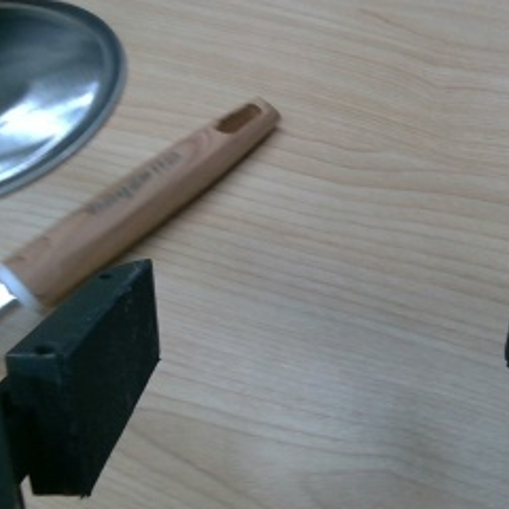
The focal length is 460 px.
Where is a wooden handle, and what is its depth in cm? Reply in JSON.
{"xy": [41, 272], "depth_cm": 14.6}
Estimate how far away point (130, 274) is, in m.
0.088
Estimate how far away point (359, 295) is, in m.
0.160
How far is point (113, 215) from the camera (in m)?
0.157
